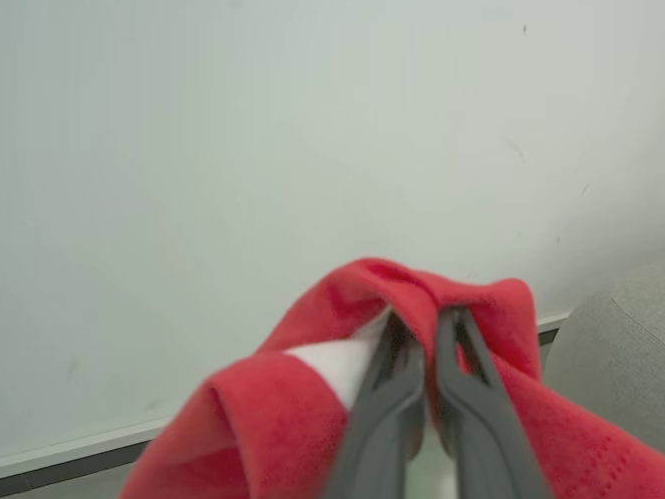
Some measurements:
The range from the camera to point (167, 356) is 71 centimeters.
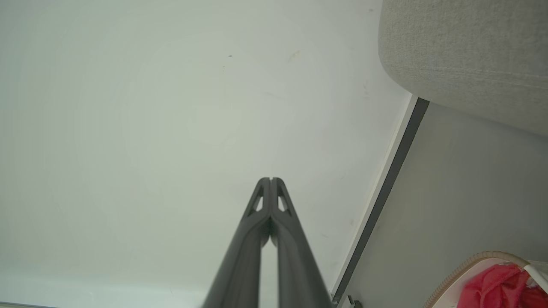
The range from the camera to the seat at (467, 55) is 18 centimeters.
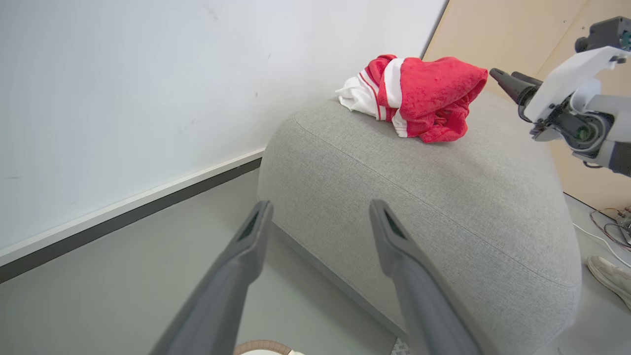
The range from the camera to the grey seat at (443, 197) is 34 centimeters.
